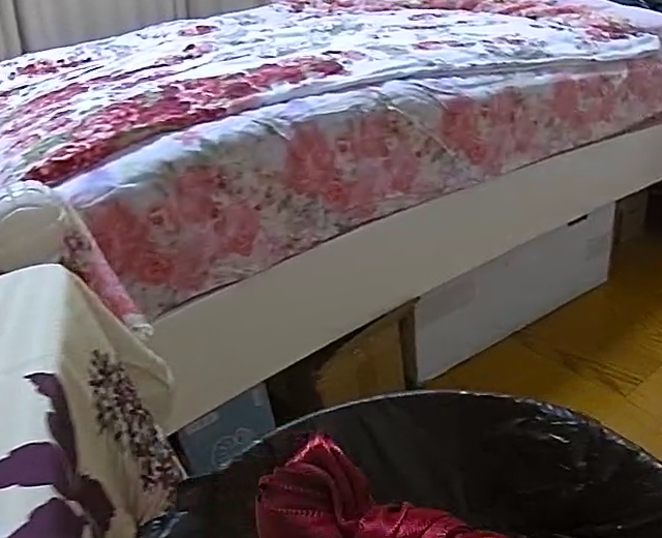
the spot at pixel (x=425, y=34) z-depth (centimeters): 122
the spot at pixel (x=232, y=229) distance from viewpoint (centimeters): 80
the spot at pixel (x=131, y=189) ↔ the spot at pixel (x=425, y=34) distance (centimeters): 76
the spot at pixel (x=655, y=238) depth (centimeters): 170
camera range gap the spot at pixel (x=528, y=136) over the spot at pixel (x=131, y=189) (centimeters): 39
